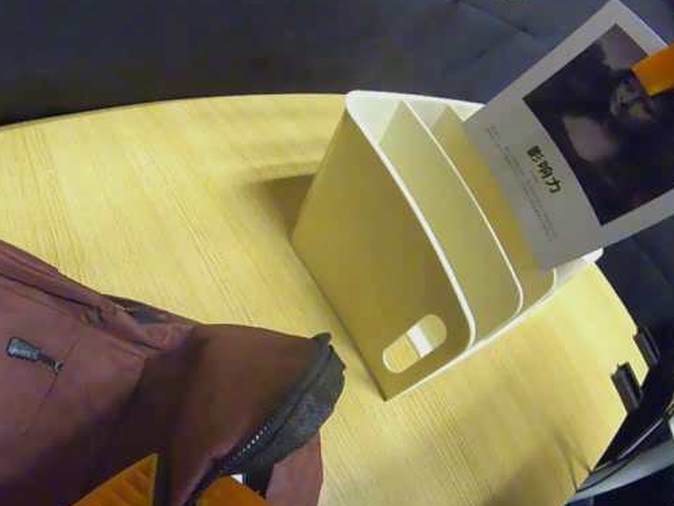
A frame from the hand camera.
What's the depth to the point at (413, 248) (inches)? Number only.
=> 13.4
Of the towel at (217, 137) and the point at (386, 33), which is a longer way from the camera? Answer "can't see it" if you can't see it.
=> can't see it
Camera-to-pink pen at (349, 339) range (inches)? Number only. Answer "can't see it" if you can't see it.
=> can't see it
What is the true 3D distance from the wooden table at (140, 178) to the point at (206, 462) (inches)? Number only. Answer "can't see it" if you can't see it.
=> 17.0
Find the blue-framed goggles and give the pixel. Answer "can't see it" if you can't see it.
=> can't see it
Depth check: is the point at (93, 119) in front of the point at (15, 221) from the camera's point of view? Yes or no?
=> no
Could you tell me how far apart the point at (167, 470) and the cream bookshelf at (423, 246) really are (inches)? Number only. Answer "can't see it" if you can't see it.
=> 10.2
